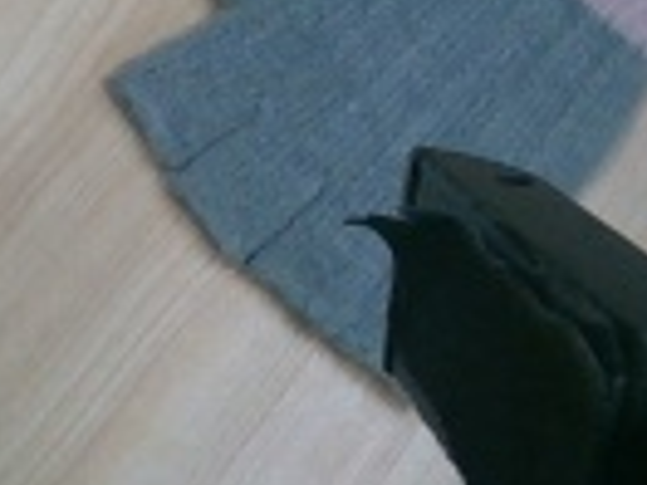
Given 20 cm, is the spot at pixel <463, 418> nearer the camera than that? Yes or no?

Yes.

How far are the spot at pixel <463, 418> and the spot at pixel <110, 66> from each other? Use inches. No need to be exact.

6 in.

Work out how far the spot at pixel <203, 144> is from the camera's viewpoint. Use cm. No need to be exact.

23 cm.

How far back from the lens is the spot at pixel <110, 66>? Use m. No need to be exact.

0.23 m.

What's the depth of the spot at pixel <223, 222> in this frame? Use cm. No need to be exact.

23 cm.

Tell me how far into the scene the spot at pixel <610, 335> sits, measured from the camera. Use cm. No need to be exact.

9 cm.

